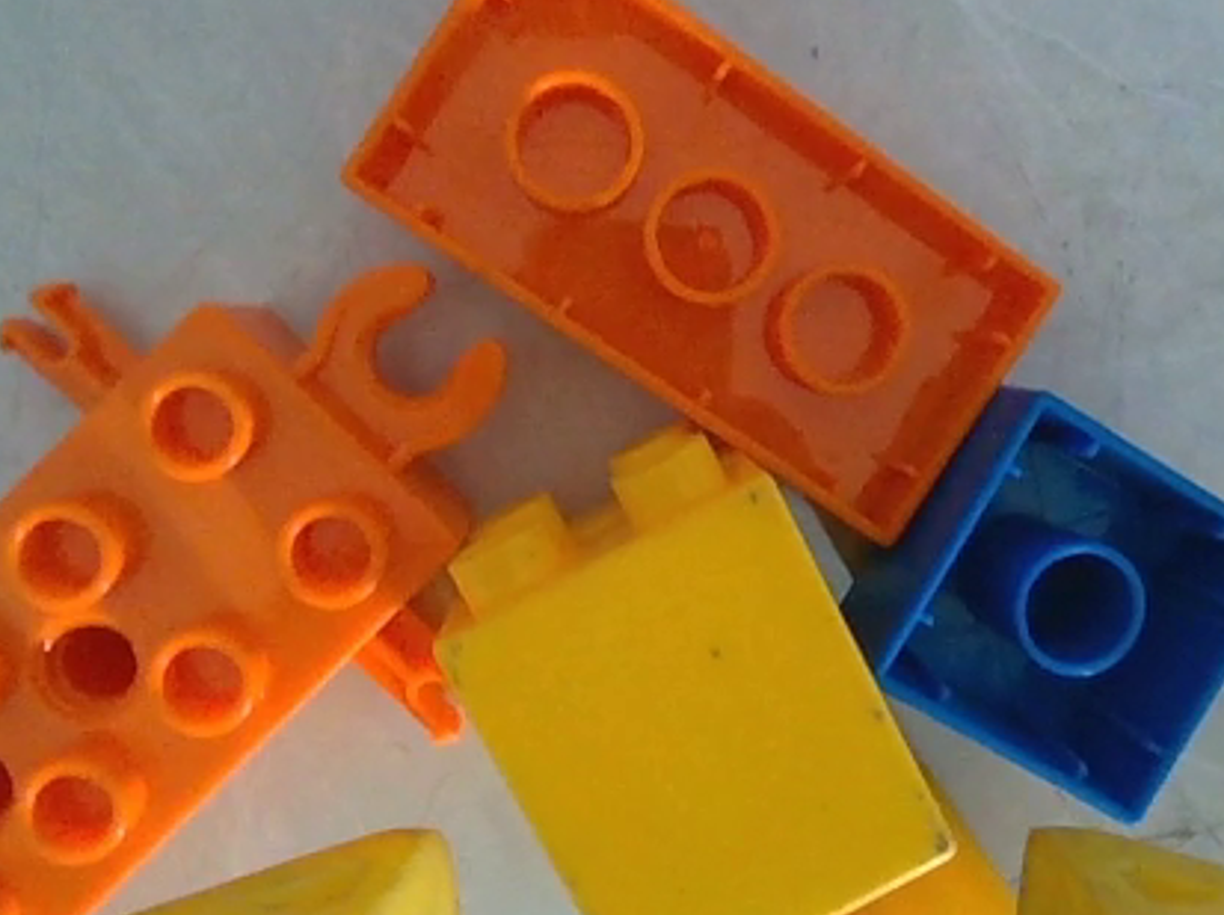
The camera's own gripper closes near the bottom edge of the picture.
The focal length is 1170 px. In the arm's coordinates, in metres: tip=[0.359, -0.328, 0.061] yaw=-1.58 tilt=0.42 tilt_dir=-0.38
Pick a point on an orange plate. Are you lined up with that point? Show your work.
Orange plate: at (582, 140)
Where the gripper would land: (723, 860)
Gap right in the image ≈ -0.011 m
Gap up in the image ≈ 0.065 m
Image right, in the arm's axes = (cos(yaw), sin(yaw)) = (cos(-1.58), sin(-1.58)) = (-0.009, -1.000)
Image up, in the arm's axes = (-sin(yaw), cos(yaw)) = (1.000, -0.009)
Move = gap right × image right + gap up × image up = -0.011 × (-0.009, -1.000) + 0.065 × (1.000, -0.009) = (0.065, 0.010) m
New position = tip + move = (0.359, -0.328) + (0.065, 0.010) = (0.424, -0.318) m
Distance to move = √(0.065² + 0.010²) = 0.066 m
Lined up (within 0.02 m)? 0.066 ≥ 0.02, so no
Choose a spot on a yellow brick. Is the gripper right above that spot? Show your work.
Yellow brick: at (674, 703)
Where the gripper would land: (723, 860)
Gap right in the image ≈ -0.004 m
Gap up in the image ≈ 0.014 m
Image right, in the arm's axes = (cos(yaw), sin(yaw)) = (cos(-1.58), sin(-1.58)) = (-0.009, -1.000)
Image up, in the arm's axes = (-sin(yaw), cos(yaw)) = (1.000, -0.009)
Move = gap right × image right + gap up × image up = -0.004 × (-0.009, -1.000) + 0.014 × (1.000, -0.009) = (0.014, 0.004) m
New position = tip + move = (0.359, -0.328) + (0.014, 0.004) = (0.373, -0.324) m
Distance to move = √(0.014² + 0.004²) = 0.015 m
Lined up (within 0.02 m)? 0.015 < 0.02, so yes
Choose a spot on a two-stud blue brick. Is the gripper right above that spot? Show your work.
Two-stud blue brick: at (1071, 599)
Where the gripper would land: (723, 860)
Gap right in the image ≈ 0.038 m
Gap up in the image ≈ 0.019 m
Image right, in the arm's axes = (cos(yaw), sin(yaw)) = (cos(-1.58), sin(-1.58)) = (-0.009, -1.000)
Image up, in the arm's axes = (-sin(yaw), cos(yaw)) = (1.000, -0.009)
Move = gap right × image right + gap up × image up = 0.038 × (-0.009, -1.000) + 0.019 × (1.000, -0.009) = (0.019, -0.038) m
New position = tip + move = (0.359, -0.328) + (0.019, -0.038) = (0.378, -0.366) m
Distance to move = √(0.019² + (-0.038)²) = 0.042 m
Lined up (within 0.02 m)? 0.042 ≥ 0.02, so no
